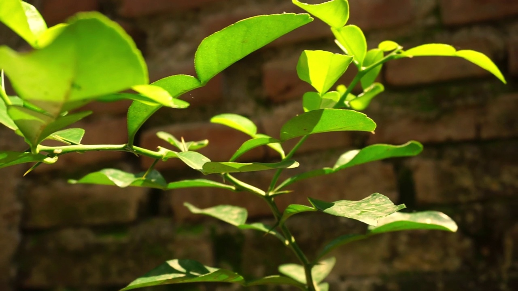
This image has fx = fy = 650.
Input: Order the green leaf located at x=242, y=41 and the point at x=117, y=49 by distance to the camera: which is closest?
Output: The point at x=117, y=49.
Input: quick check: the thin stem located at x=285, y=158 or the point at x=281, y=25 closer to cam?
Output: The point at x=281, y=25.
Input: Checking: how far is the point at x=214, y=42 from my camera right now? No need to be exact.
Output: Roughly 260 mm.
Input: Find the distance between the point at x=214, y=66 and the camera. No need to be exact.
Output: Roughly 264 mm.
Input: Could you work out the distance between the thin stem located at x=285, y=158 and the green leaf located at x=242, y=41? No need to be exact.
Output: Roughly 62 mm.
